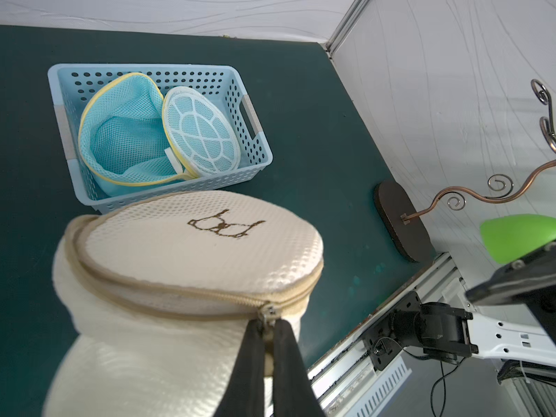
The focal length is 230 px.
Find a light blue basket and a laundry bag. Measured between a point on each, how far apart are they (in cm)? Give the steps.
Light blue basket: at (75, 80), depth ≈ 35.7 cm
Laundry bag: at (124, 142), depth ≈ 38.8 cm
Offset in the image plane ≈ 9.9 cm
Depth offset = 38.8 - 35.7 = 3.1 cm
Straight-line distance = √(offset in the image plane² + depth offset²) = √(9.9² + 3.1²) = 10.4 cm
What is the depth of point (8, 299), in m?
0.29
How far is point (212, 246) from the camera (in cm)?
12.0
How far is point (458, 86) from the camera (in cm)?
56.6
